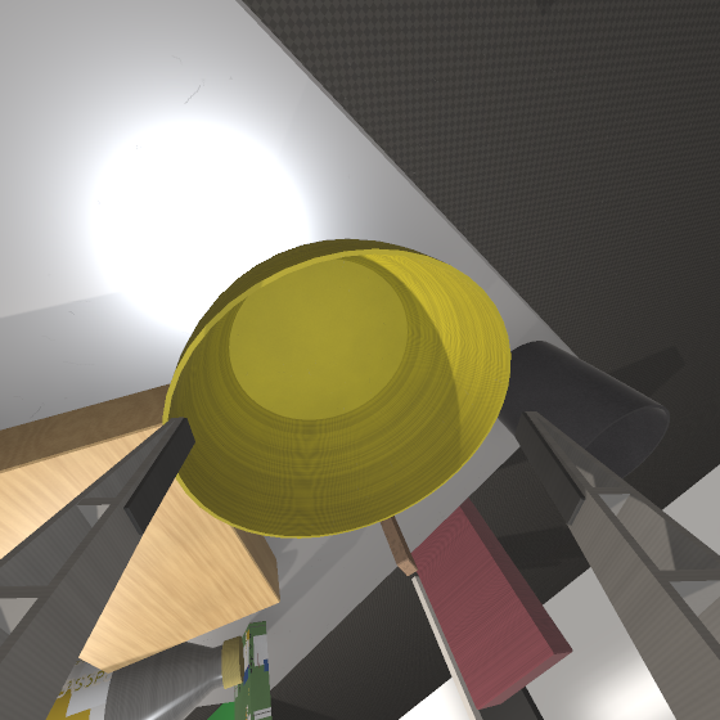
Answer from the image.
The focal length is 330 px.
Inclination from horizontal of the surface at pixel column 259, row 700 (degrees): 90
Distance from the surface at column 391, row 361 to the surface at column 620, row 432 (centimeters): 16
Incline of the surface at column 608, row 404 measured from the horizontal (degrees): 90
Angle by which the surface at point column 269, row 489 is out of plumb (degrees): 9
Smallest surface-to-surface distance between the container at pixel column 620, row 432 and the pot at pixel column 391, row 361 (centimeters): 6
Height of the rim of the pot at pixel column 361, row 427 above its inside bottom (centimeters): 7
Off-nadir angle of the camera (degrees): 36
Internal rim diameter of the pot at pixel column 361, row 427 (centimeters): 13
